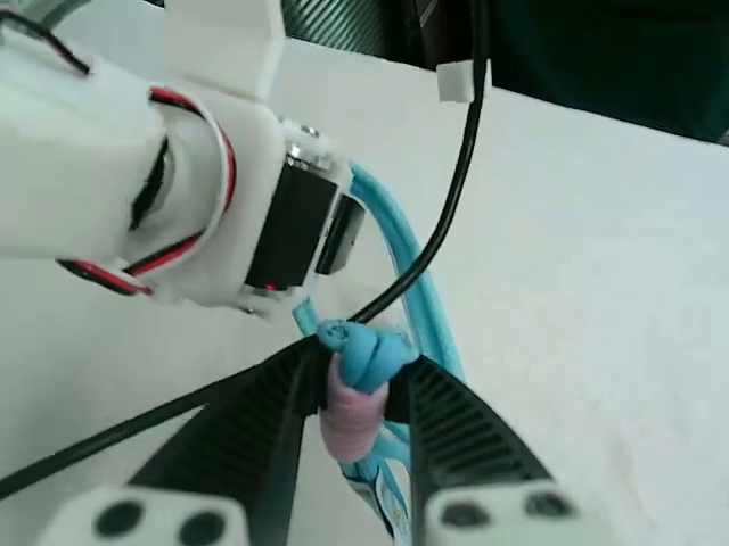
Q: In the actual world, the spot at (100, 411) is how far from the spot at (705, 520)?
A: around 410 mm
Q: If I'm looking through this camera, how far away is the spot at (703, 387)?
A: around 342 mm
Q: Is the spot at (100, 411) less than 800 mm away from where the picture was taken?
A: yes
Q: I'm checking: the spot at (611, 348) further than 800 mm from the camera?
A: no
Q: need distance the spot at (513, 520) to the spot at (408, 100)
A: around 488 mm
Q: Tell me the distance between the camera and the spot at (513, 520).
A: around 74 mm
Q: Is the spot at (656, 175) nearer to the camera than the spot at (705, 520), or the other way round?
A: the spot at (705, 520)
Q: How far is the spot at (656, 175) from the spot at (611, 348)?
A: around 164 mm
